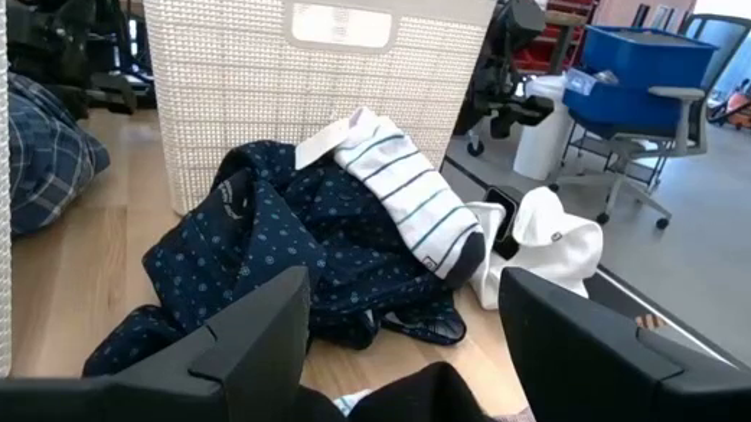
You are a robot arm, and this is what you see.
Prompt: Give an estimate of the overall length of the striped sock near <412, 205>. (in cm)
Response: 15.5 cm.

Prompt: Depth reading at the striped sock near <412, 205> (cm)?
Response: 37.2 cm.

Prompt: What's the depth to the navy dotted garment near <283, 257> (cm)?
Response: 29.5 cm.

Prompt: Estimate the distance between the camera and the white sock near <549, 239>. (in cm)
Response: 41.9 cm.

